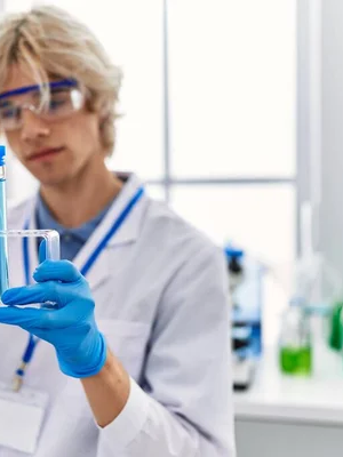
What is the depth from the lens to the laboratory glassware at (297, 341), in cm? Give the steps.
Edges: (293, 297), (298, 375)
Physical span across the line of sight ≈ 20.6 cm
Span in pixels = sqrt((298 - 293)^2 + (375 - 297)^2) = 78 px
Focal length ≈ 670 px
Distance = focal length * physical span / span in pixels = 670 * 20.6 / 78 = 176.9 cm
